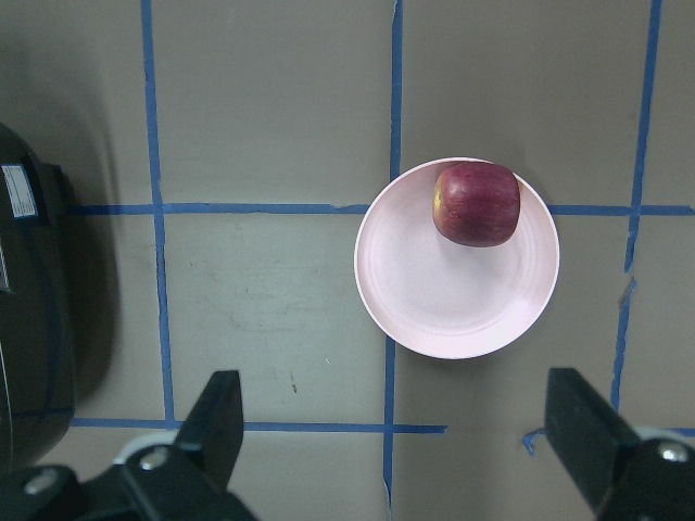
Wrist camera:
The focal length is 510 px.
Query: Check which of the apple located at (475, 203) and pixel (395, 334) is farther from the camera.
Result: pixel (395, 334)
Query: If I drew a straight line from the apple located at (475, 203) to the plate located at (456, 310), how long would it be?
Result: about 138 mm
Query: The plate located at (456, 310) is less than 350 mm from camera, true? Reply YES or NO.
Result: NO
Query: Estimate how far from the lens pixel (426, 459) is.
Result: about 559 mm
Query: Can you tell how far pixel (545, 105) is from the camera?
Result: about 491 mm
